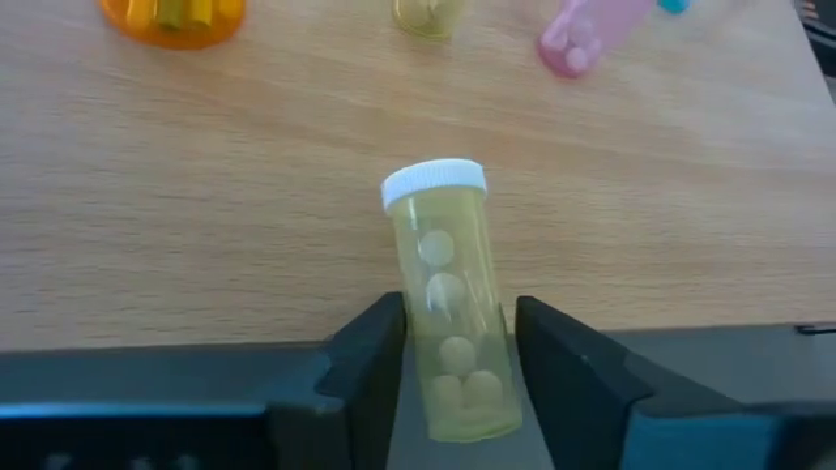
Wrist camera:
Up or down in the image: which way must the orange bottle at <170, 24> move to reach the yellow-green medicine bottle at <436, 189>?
down
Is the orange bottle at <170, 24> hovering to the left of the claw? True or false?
True
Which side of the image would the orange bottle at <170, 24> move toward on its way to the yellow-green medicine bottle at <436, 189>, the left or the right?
right
